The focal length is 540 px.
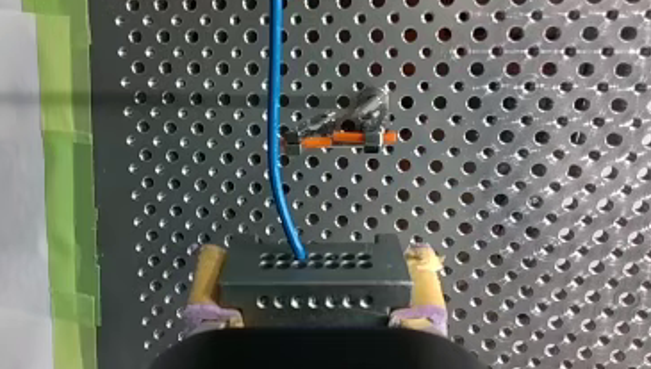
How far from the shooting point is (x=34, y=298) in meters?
0.40

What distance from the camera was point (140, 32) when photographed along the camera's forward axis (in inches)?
13.49

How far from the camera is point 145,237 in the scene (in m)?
0.37

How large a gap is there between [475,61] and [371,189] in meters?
0.10

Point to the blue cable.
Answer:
(275, 93)

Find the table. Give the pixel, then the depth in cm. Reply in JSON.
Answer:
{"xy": [510, 66], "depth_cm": 31.2}

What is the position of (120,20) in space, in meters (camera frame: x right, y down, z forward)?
(-0.133, -0.106, 0.346)

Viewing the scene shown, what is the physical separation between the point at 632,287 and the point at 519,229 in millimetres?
73

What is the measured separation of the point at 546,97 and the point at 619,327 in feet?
0.48

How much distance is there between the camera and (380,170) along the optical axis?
0.33 m

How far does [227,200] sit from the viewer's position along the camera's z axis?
35.6 cm

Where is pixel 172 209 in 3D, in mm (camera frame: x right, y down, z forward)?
(-105, 17, 366)

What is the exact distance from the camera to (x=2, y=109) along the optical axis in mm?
374

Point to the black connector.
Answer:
(323, 289)

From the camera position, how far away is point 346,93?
0.33 metres

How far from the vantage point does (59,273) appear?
0.40 metres

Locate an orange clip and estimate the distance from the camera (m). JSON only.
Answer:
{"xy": [336, 139], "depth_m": 0.185}

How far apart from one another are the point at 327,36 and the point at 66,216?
0.742ft
